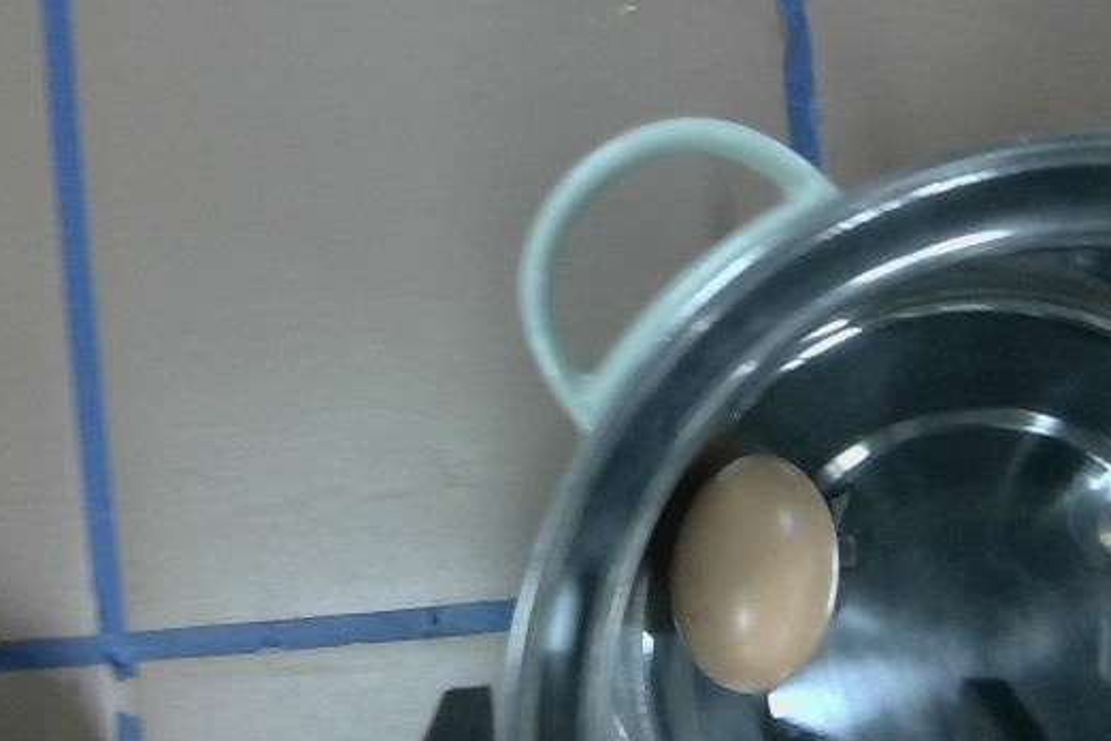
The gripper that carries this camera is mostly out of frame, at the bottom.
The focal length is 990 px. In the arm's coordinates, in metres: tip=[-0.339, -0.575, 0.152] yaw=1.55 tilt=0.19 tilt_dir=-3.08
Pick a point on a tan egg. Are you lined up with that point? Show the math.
Tan egg: pixel (756, 552)
Where the gripper would land: (706, 635)
Gap right in the picture ~ 0.014 m
Gap up in the picture ~ 0.019 m
Picture right, in the arm's axes = (cos(yaw), sin(yaw)) = (cos(1.55), sin(1.55)) = (0.021, 1.000)
Picture up, in the arm's axes = (-sin(yaw), cos(yaw)) = (-1.000, 0.021)
Move = gap right * picture right + gap up * picture up = 0.014 * (0.021, 1.000) + 0.019 * (-1.000, 0.021) = (-0.019, 0.014) m
Target = tip + move = (-0.339, -0.575) + (-0.019, 0.014) = (-0.358, -0.561) m
Distance to move = sqrt((-0.019)**2 + 0.014**2) = 0.024 m
Lined up (within 0.02 m)? 0.024 >= 0.02, so no
